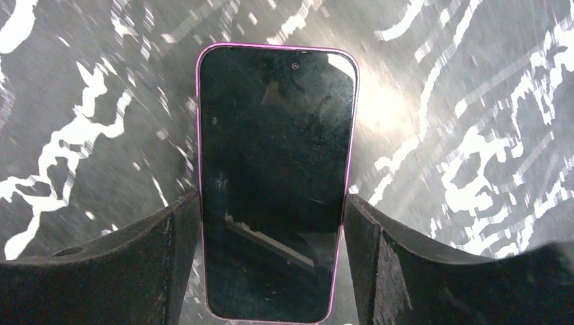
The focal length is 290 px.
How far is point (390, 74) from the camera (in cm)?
13.6
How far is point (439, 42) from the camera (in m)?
0.133
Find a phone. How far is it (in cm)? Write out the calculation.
Pixel: (275, 176)
Endpoints: (199, 180), (347, 188)
Apparent size = sqrt((347 - 199)^2 + (188 - 180)^2) = 148 px
Physical size: about 7.1 cm
Distance = focal length * physical size / apparent size = 290 * 7.1 / 148 = 13.9 cm
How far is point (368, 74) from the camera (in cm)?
13.6
